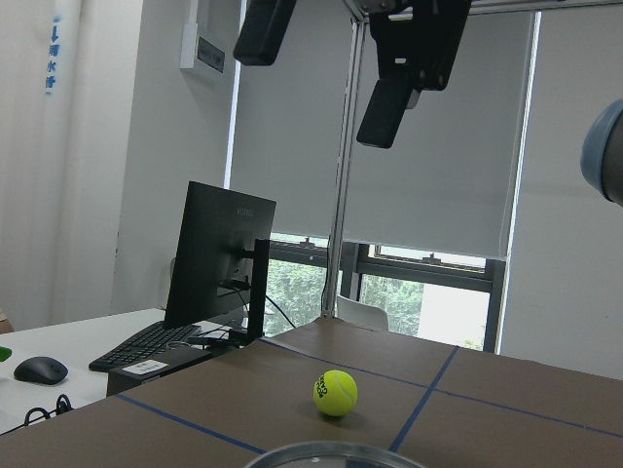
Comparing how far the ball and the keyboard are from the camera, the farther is the keyboard.
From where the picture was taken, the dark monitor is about 43.4 inches away.
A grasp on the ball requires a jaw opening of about 2.6 inches.
